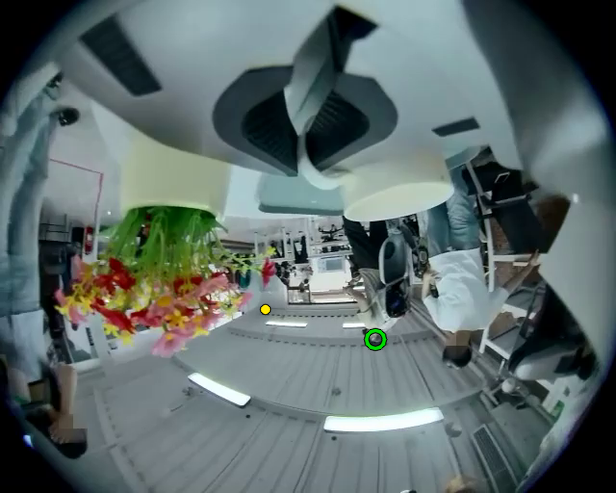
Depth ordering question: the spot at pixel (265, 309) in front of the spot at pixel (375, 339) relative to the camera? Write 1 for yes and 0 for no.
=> 0
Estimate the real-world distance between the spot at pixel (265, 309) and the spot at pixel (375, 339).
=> About 5.01 meters
